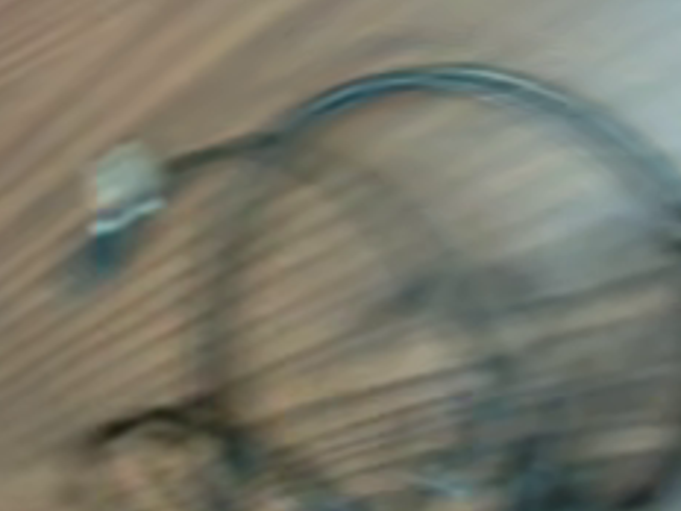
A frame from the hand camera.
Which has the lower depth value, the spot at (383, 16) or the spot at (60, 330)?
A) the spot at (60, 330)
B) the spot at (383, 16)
B) the spot at (383, 16)
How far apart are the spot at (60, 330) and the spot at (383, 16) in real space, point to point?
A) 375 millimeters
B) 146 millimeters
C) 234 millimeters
B) 146 millimeters
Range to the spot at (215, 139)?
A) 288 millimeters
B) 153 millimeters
A) 288 millimeters
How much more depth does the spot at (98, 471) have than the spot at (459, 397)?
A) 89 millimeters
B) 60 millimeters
B) 60 millimeters
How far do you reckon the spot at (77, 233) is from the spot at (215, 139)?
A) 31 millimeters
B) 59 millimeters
B) 59 millimeters
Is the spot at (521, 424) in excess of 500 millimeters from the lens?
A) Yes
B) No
B) No
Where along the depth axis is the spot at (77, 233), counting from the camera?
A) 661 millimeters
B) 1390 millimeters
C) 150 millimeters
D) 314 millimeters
D) 314 millimeters
